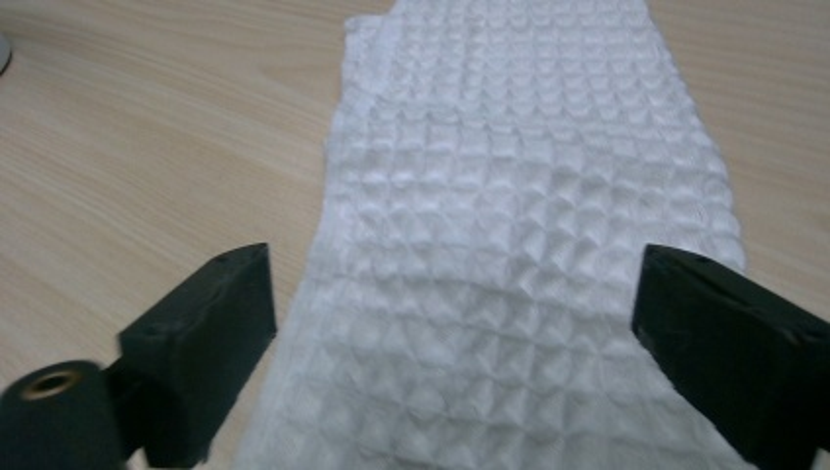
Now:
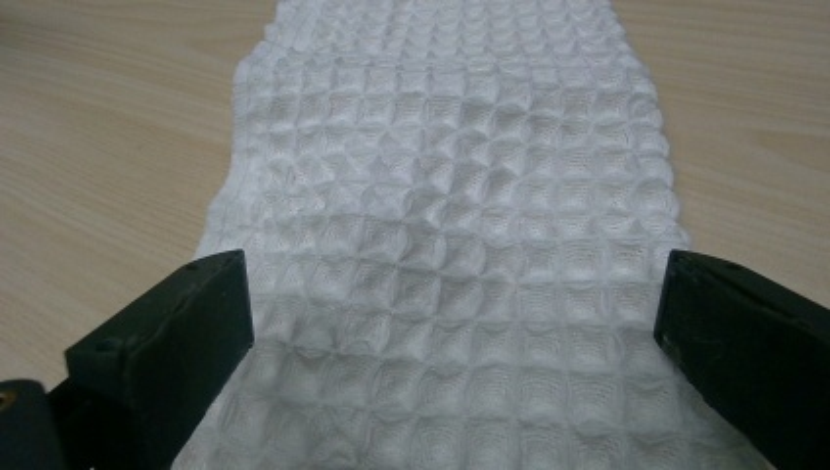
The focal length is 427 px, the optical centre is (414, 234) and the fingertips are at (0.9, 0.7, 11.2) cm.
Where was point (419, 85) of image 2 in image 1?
[510, 149]
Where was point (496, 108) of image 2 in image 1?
[581, 178]
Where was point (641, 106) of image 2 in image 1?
[713, 185]
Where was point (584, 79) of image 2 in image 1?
[661, 154]
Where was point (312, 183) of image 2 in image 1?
[407, 239]
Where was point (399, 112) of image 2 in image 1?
[491, 173]
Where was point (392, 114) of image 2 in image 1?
[485, 176]
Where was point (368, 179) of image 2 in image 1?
[468, 243]
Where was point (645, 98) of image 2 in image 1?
[717, 178]
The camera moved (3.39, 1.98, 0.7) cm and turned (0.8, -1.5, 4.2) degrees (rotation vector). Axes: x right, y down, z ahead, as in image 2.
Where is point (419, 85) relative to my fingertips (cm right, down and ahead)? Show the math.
In image 1: (510, 149)
Lens distortion: small
Without the rotation = (510, 149) rotated by (-0.8, 1.5, -4.2) degrees = (515, 147)
Shift in x = 515 − 419 = 96 px
Pixels from centre = 515 − 414 = 101 px
Depth = (focal length × move right − pixels from centre × move ahead) ÷ shift = (427 × 3.39 − 101 × 0.7) ÷ 96 = (1447.53 − 70.7) ÷ 96 = 1376.83 ÷ 96 = 14.3 cm
Right of the camera = (x − centre x) × depth ÷ focal length = (419 − 414) × 14.3 ÷ 427 = 0.2 cm
Down from the camera = (y − centre y) × depth ÷ focal length = (85 − 234) × 14.3 ÷ 427 = -5.0 cm
Offset = (right, down, depth) − fingertips = (0.2, -5.0, 14.3) − (0.9, 0.7, 11.2) = (-0.7, -5.7, 3.1) cm
Would closing now pinch that exact spot? no
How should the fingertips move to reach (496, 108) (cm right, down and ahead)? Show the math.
In image 1: (581, 178)
Lens distortion: small
Without the rotation = (581, 178) rotated by (-0.8, 1.5, -4.2) degrees = (589, 171)
Shift in x = 589 − 496 = 93 px
Pixels from centre = 589 − 414 = 175 px
Depth = (focal length × move right − pixels from centre × move ahead) ÷ shift = (427 × 3.39 − 175 × 0.7) ÷ 93 = (1447.53 − 122.5) ÷ 93 = 1325.03 ÷ 93 = 14.2 cm
Right of the camera = (x − centre x) × depth ÷ focal length = (496 − 414) × 14.2 ÷ 427 = 2.7 cm
Down from the camera = (y − centre y) × depth ÷ focal length = (108 − 234) × 14.2 ÷ 427 = -4.2 cm
Offset = (right, down, depth) − fingertips = (2.7, -4.2, 14.2) − (0.9, 0.7, 11.2) = (1.8, -4.9, 3.0) cm
Would closing now pinch that exact spot? no
